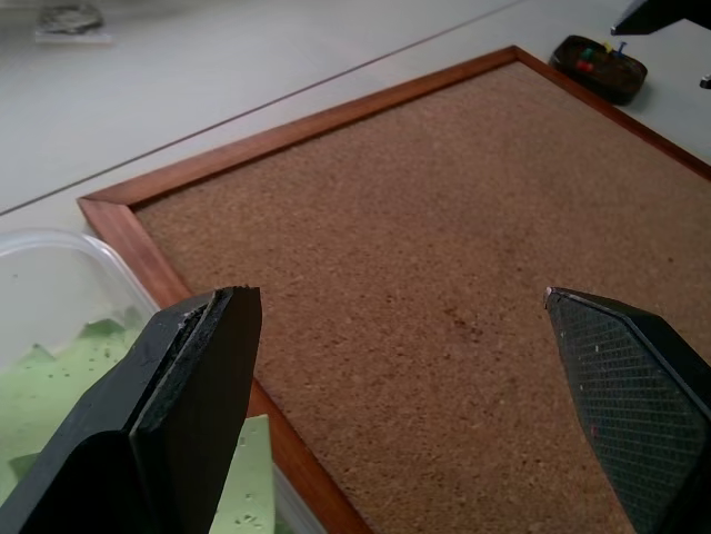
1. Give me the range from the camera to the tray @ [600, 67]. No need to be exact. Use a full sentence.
The camera is separated from the tray @ [600, 67] by 41cm.
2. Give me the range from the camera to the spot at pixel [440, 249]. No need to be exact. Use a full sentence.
The camera is separated from the spot at pixel [440, 249] by 25cm.
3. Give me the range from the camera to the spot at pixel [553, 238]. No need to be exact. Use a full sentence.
The camera is separated from the spot at pixel [553, 238] by 27cm.
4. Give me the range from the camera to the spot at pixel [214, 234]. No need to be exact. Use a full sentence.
The camera is separated from the spot at pixel [214, 234] by 23cm.
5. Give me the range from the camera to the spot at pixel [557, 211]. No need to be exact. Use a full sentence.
The camera is separated from the spot at pixel [557, 211] by 29cm.
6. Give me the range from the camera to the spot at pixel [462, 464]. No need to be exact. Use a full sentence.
The camera is separated from the spot at pixel [462, 464] by 18cm.
